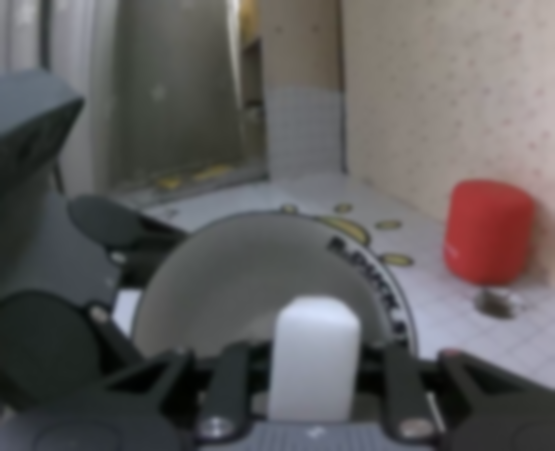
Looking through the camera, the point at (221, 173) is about 0.664 meters away.
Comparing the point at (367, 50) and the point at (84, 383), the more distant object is the point at (367, 50).
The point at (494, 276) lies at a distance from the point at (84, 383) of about 0.280 meters.
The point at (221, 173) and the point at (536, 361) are 0.608 meters apart.
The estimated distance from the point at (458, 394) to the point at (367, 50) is 0.495 meters.
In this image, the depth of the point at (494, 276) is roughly 0.234 meters.
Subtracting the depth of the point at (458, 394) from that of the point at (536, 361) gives 0.094 meters.
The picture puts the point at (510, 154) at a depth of 0.250 meters.
